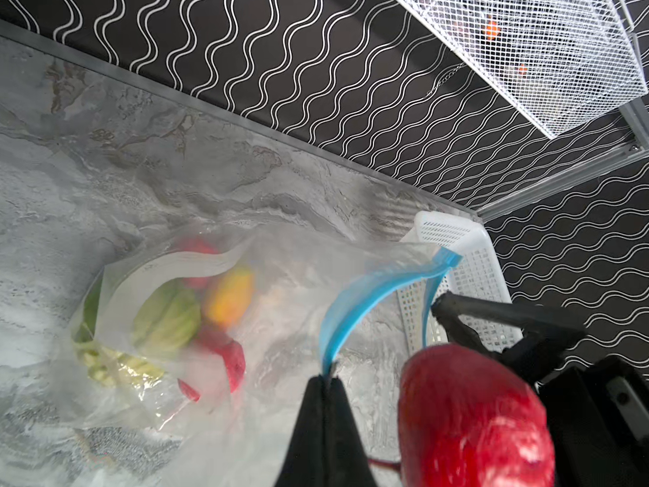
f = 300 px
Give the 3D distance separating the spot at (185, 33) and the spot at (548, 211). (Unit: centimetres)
94.2 cm
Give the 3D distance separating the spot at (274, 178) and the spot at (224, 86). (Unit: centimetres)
15.4 cm
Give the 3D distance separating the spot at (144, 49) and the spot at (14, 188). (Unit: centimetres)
23.0 cm
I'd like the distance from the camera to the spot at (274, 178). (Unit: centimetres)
48.7 cm
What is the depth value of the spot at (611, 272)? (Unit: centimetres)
69.6 cm
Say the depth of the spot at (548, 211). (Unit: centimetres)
82.2 cm
